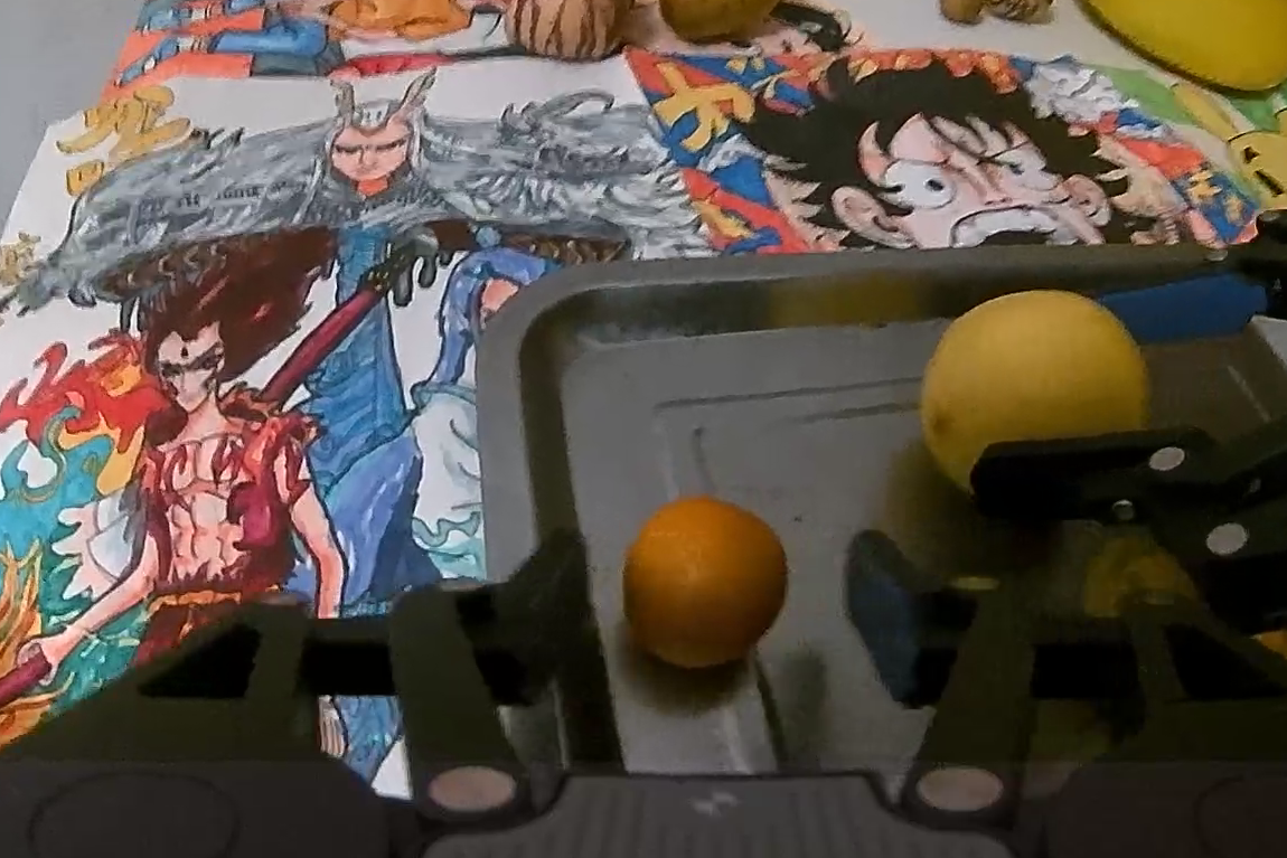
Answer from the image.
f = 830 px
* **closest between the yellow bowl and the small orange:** small orange
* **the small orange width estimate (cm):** 3.3
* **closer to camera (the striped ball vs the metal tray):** metal tray
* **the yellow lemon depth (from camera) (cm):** 17.8
